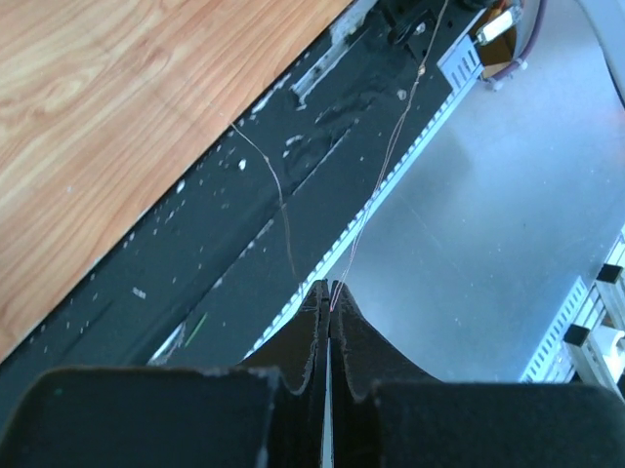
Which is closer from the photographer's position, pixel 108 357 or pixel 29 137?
pixel 29 137

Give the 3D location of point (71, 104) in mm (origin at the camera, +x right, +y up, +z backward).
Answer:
(-131, 71, -236)

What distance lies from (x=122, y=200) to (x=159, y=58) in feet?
0.288

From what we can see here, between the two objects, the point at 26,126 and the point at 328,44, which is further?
the point at 328,44

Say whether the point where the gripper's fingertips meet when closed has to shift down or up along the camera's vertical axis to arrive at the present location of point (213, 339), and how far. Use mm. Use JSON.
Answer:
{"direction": "down", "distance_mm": 54}

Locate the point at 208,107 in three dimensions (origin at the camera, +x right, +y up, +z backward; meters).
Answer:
(-0.066, 0.081, -0.274)

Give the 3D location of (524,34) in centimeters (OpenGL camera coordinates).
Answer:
(21.7, 20.4, -42.0)

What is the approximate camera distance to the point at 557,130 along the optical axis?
477 mm

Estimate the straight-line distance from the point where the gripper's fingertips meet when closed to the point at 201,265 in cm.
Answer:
15.6

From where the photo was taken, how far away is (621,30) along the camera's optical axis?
281mm

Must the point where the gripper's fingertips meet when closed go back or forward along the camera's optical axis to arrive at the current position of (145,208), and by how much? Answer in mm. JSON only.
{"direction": "forward", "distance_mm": 115}

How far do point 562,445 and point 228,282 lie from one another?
275 mm

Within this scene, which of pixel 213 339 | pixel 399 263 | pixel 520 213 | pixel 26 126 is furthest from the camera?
pixel 520 213

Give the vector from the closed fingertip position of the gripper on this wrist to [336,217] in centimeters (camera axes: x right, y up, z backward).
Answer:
(1.3, 3.2, -18.3)

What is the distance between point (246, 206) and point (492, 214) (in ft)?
0.905

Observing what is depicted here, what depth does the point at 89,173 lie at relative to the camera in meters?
0.245

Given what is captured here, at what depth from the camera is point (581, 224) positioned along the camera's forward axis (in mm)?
540

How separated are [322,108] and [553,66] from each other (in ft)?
1.021

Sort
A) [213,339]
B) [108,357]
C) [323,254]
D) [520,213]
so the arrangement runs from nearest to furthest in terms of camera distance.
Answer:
[108,357] < [213,339] < [323,254] < [520,213]

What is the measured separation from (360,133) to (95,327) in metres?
0.228

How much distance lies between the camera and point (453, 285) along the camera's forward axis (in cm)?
42.0

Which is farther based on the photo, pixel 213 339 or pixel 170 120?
pixel 213 339

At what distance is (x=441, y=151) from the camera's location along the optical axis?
384 mm

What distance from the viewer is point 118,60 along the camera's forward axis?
244 millimetres

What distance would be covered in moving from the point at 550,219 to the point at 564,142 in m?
0.094

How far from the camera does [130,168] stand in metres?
0.256

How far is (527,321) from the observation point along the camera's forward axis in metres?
0.504
